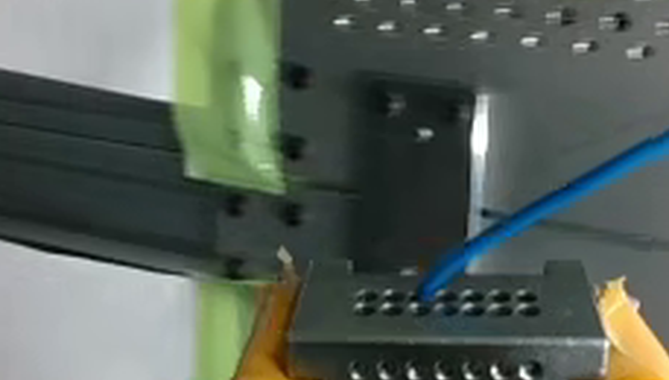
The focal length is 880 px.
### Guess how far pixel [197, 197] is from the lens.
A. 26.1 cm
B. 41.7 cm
B

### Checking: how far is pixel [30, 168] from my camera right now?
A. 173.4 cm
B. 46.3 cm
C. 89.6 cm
B

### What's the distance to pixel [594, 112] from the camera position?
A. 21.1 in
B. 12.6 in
B

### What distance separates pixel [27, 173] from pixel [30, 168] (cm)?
0.4 cm

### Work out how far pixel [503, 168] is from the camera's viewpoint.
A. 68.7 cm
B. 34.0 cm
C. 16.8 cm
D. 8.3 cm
B

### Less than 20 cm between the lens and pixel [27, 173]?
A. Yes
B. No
B

